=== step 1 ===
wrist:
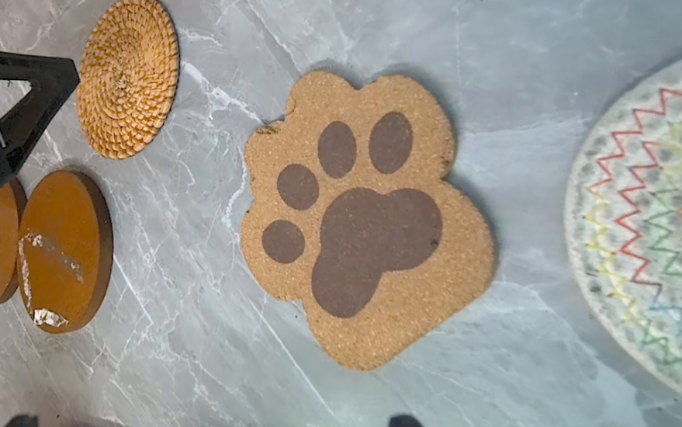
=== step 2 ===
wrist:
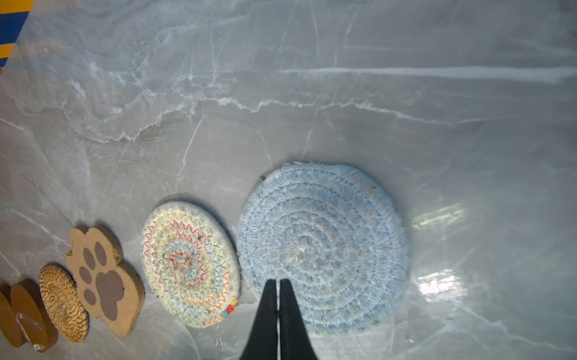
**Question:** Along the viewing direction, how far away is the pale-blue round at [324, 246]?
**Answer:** It's about 0.12 m away.

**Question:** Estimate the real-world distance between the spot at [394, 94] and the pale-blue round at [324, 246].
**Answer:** Roughly 0.09 m in a straight line.

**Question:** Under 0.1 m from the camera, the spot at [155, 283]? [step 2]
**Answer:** No

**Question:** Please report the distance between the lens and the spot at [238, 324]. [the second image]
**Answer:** Looks like 0.17 m.

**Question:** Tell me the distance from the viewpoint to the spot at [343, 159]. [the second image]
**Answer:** Roughly 0.12 m.

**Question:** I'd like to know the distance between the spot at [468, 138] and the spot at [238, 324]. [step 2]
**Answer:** The distance is about 0.19 m.

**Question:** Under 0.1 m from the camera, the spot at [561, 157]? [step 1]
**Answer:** No

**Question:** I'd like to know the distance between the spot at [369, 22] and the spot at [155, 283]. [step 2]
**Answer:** 0.25 m or so.

